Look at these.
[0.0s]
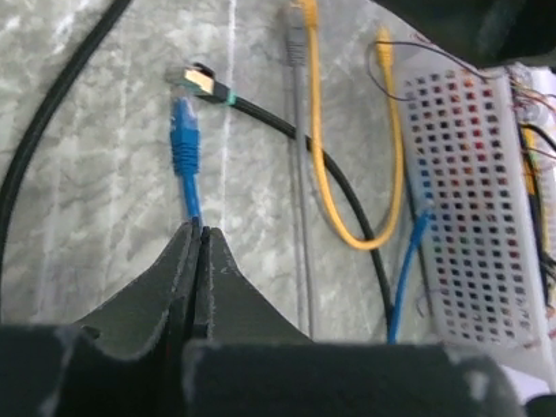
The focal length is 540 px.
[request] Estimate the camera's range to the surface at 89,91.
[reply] Roughly 0.217 metres from the viewpoint.
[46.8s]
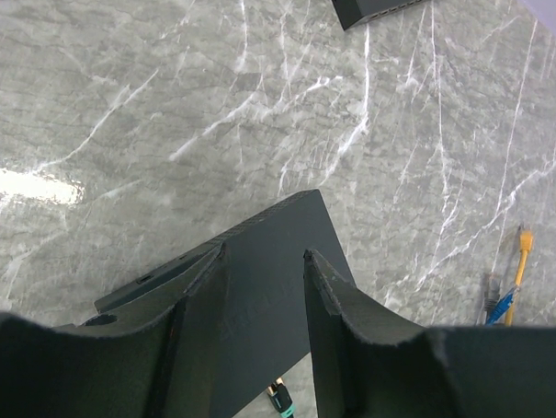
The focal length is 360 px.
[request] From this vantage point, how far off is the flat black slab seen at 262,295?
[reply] Close to 0.232 metres.
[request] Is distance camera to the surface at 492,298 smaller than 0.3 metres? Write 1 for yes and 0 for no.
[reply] 0
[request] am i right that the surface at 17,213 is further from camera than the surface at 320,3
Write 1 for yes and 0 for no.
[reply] 0
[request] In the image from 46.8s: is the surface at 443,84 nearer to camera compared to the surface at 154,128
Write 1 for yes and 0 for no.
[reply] 0
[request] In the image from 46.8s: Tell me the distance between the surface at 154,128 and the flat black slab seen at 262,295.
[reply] Approximately 0.126 metres.
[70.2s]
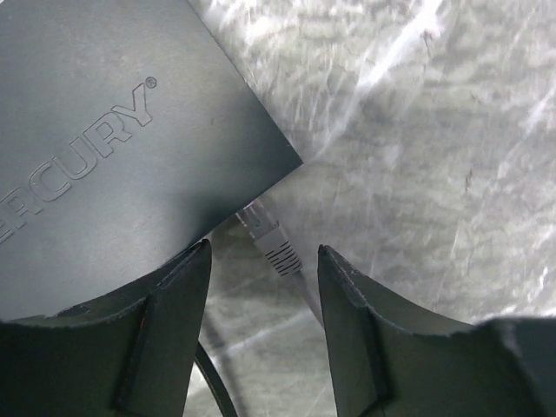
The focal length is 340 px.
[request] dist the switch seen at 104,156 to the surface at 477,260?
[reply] About 0.184 metres apart.
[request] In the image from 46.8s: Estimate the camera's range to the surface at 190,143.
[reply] 0.238 metres from the camera.
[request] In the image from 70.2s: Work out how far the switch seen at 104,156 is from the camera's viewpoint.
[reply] It's about 0.153 metres away.
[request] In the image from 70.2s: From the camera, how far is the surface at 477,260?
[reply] The depth is 0.167 metres.
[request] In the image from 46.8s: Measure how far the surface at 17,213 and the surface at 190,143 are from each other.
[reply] Close to 0.104 metres.
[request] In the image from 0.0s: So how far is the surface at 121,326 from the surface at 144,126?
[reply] Approximately 0.178 metres.
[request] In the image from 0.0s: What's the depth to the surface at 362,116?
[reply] Around 0.453 metres.
